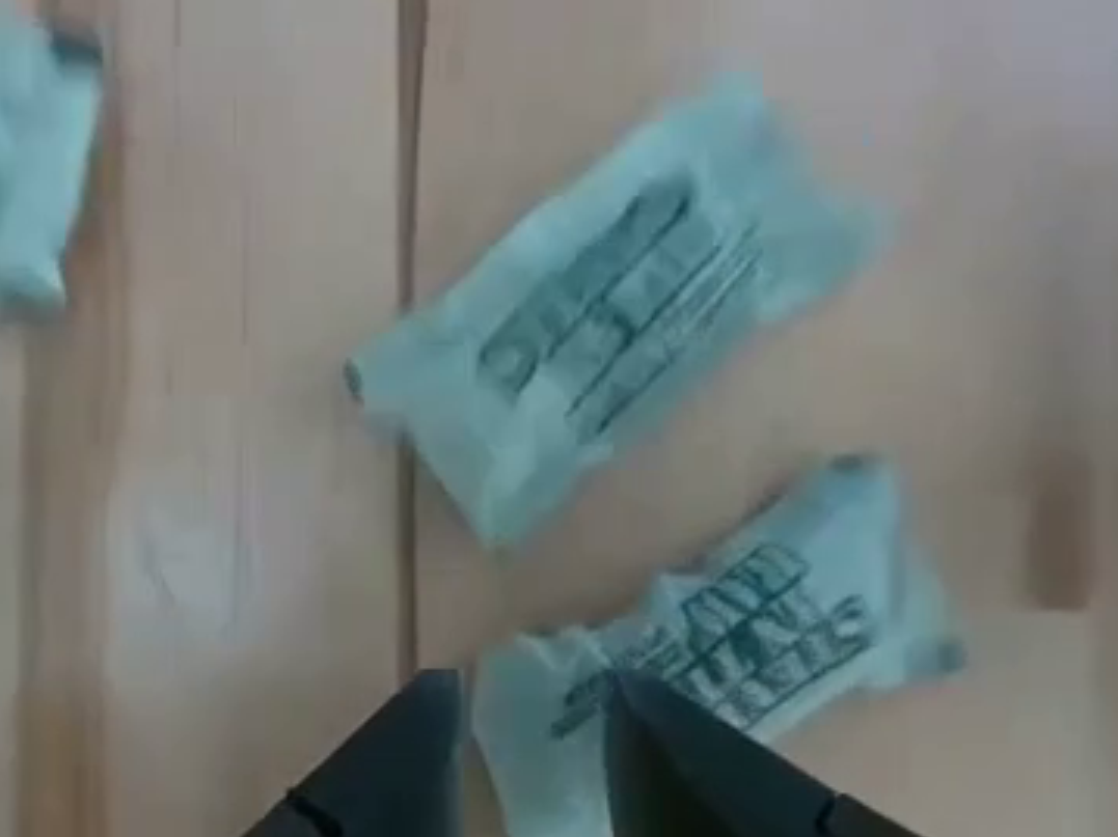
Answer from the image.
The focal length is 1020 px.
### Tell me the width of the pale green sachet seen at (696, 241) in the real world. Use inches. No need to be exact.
The pale green sachet seen at (696, 241) measures 1 inch across.

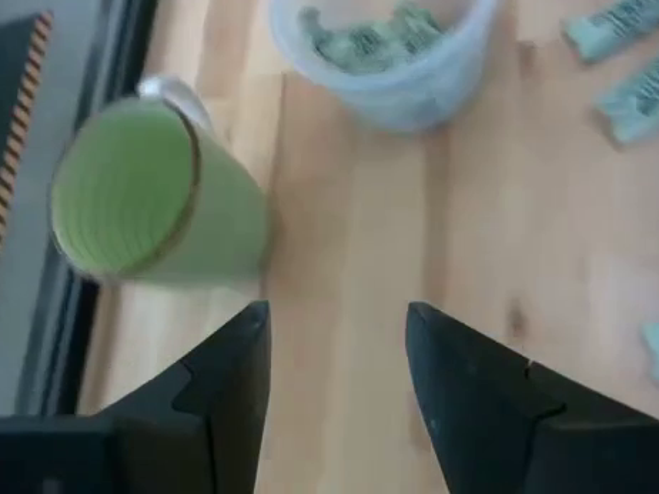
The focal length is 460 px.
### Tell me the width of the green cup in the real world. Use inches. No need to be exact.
The green cup measures 3 inches across.

